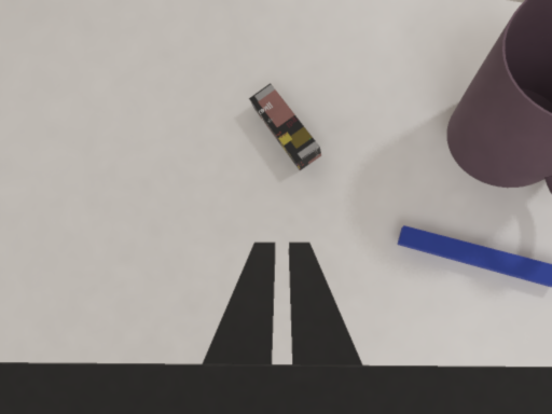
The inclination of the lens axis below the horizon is 73°.
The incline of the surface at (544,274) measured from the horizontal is 0°.
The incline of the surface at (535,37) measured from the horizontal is 90°.
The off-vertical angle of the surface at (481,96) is 0°.
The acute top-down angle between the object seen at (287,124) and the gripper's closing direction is 57°.
